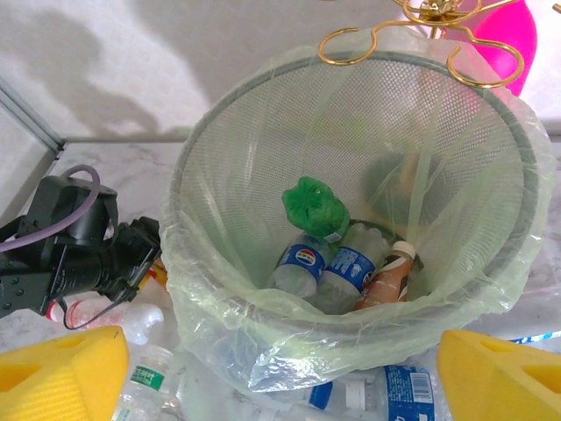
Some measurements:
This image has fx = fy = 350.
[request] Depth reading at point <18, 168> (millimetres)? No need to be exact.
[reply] about 778 millimeters
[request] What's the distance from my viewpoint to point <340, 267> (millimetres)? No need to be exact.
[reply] about 449 millimeters
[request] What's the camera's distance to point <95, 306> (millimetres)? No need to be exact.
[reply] about 497 millimeters
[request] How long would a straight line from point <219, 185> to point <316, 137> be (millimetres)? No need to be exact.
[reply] about 122 millimeters
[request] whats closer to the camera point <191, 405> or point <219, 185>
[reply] point <219, 185>
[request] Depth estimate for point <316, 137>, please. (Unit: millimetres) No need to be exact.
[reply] about 381 millimeters
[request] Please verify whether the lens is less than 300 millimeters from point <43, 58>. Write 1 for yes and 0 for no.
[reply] 0
